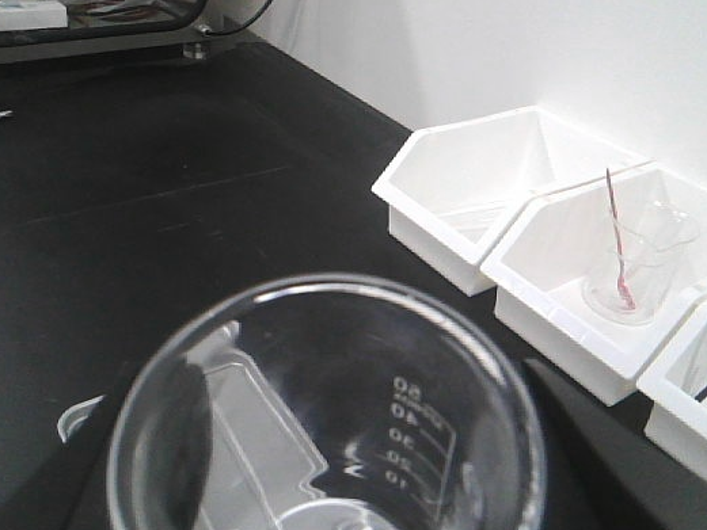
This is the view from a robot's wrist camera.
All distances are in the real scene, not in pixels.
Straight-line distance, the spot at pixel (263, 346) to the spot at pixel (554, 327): 46.8 centimetres.
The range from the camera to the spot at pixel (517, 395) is 10.3 centimetres.
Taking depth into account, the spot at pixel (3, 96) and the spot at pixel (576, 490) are 100.9 centimetres apart.
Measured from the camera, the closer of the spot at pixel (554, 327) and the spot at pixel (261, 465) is the spot at pixel (261, 465).
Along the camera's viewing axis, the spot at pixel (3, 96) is 91.7 centimetres out.
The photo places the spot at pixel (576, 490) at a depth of 9.2 centimetres.
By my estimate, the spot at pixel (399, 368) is 11.8 centimetres from the camera.
